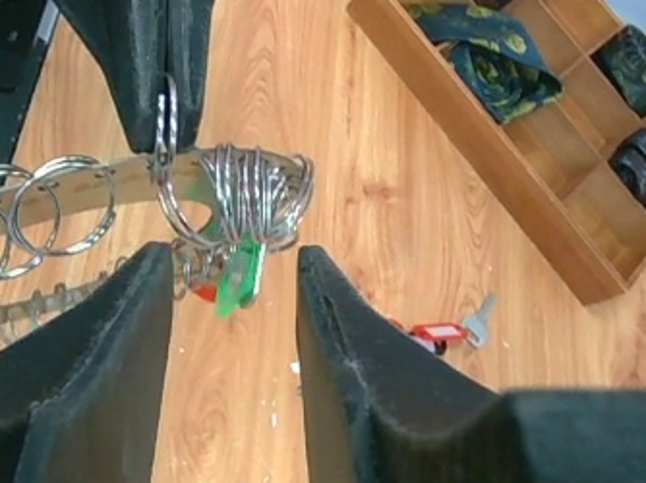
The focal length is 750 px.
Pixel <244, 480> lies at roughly 500 mm from the camera.
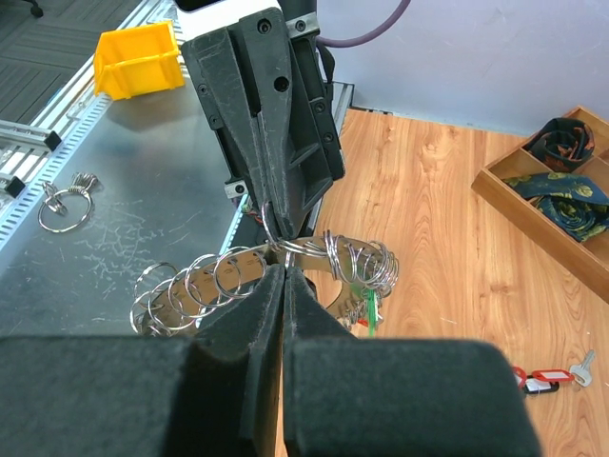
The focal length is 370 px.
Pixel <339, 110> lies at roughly 727 mm from the camera.
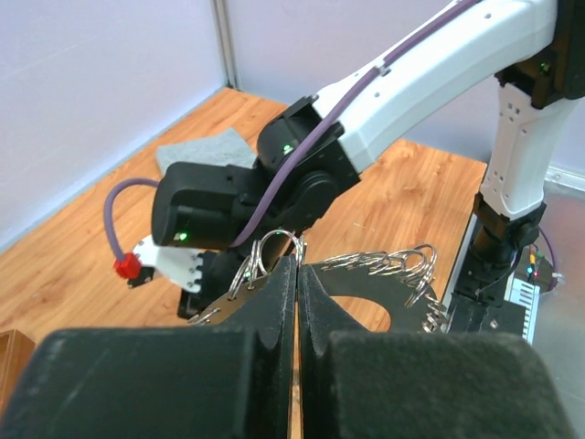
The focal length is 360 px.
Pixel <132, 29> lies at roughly 723 mm from the camera.
